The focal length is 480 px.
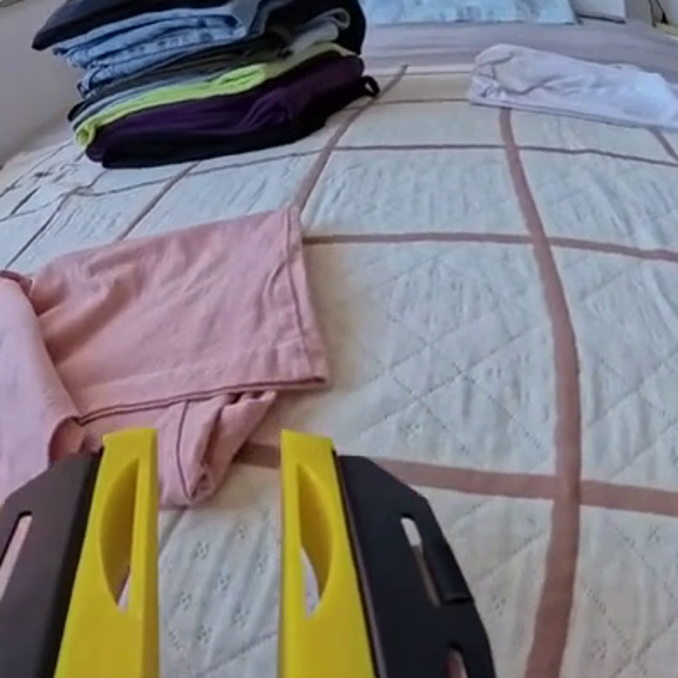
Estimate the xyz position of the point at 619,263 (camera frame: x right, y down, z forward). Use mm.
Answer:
(186, -60, 304)

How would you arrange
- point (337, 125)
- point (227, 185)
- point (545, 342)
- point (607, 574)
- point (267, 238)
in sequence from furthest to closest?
1. point (337, 125)
2. point (227, 185)
3. point (267, 238)
4. point (545, 342)
5. point (607, 574)

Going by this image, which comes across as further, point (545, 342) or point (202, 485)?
point (545, 342)

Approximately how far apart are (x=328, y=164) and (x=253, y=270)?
0.700 ft

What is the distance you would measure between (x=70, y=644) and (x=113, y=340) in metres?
0.288

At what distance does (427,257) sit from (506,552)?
0.210 m

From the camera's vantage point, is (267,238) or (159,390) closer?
(159,390)

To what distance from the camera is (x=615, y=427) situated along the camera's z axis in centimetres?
21.1

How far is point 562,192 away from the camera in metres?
0.396

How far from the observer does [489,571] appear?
16.9 cm

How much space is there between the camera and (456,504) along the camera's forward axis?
0.193m

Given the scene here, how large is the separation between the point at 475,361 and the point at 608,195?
0.808 feet

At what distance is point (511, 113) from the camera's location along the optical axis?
0.582 m

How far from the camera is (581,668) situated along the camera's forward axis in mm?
137

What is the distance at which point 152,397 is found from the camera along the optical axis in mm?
260

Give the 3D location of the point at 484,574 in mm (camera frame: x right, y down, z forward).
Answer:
(60, 86, 168)

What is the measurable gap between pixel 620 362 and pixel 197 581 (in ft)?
0.786

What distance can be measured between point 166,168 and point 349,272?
426 mm

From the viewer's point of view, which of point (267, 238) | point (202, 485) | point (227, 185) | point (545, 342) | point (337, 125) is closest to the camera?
point (202, 485)

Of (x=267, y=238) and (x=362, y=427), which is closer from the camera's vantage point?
(x=362, y=427)

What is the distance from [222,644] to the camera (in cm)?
16.3

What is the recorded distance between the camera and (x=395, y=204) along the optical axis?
15.94 inches

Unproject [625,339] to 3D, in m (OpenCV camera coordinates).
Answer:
(0.159, -0.010, 0.251)
